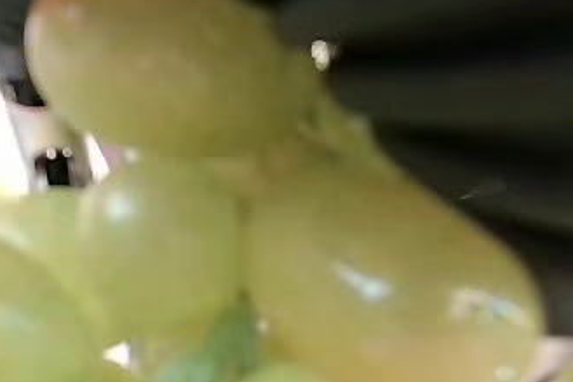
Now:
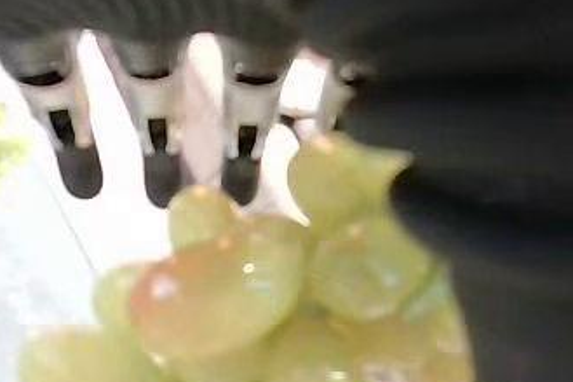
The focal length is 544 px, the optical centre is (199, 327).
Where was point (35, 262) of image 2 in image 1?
hidden
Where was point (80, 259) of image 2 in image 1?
hidden
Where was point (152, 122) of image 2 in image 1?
moved
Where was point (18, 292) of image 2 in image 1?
out of view
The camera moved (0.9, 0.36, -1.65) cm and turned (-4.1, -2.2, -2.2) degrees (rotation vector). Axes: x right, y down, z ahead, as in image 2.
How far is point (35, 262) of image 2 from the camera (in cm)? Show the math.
Match in image 1: hidden, so can't triangulate
Depth ≈ 77.1 cm
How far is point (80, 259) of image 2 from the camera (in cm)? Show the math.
Match in image 1: hidden, so can't triangulate
Depth ≈ 85.0 cm
